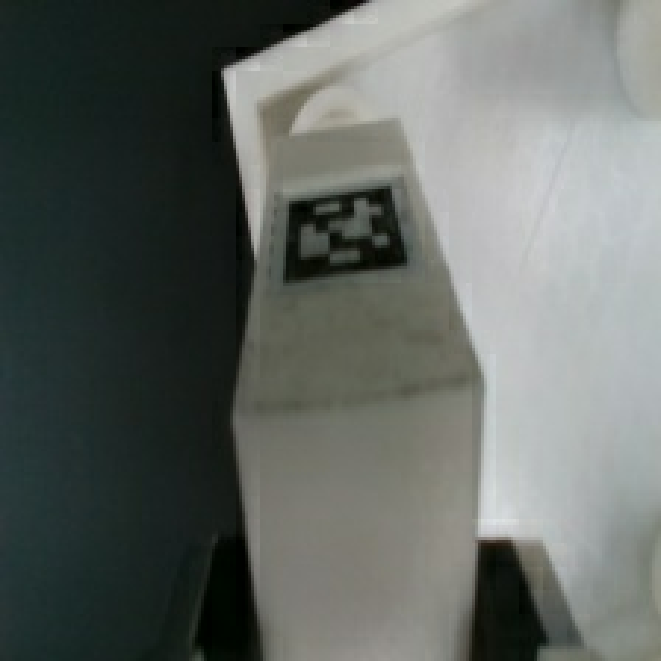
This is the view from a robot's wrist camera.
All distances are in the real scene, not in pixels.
Tell me how far it is between point (630,249) and point (511,485).
2.5 in
How far off is point (562,33) from whoever took this picture?
6.2 in
Along the viewing direction, how far away is point (284,119)?
5.9 in
Depth estimate for point (511,485), please.
6.5 in
Give me the direct distance from point (641,621) to point (438,163).
5.5 in
Measure how far point (562,33) and point (284,119) are from each other.
3.7 in
